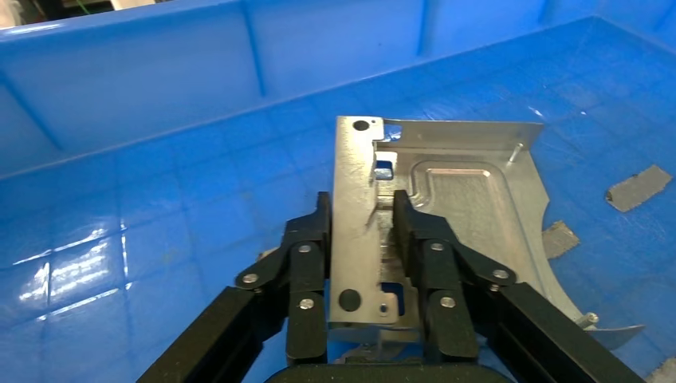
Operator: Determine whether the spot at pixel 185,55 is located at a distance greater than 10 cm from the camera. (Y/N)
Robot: Y
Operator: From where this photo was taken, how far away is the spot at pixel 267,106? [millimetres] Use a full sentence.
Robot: The spot at pixel 267,106 appears at a camera distance of 299 mm.
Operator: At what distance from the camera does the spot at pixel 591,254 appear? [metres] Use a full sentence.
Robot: From the lens, the spot at pixel 591,254 is about 0.211 m away.
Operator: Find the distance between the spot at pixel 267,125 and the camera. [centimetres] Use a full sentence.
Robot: Relative to the camera, the spot at pixel 267,125 sits at a depth of 28.4 cm.
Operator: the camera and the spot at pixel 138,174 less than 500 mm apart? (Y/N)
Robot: Y
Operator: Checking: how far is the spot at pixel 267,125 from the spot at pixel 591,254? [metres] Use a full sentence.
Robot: The estimated distance from the spot at pixel 591,254 to the spot at pixel 267,125 is 0.244 m.
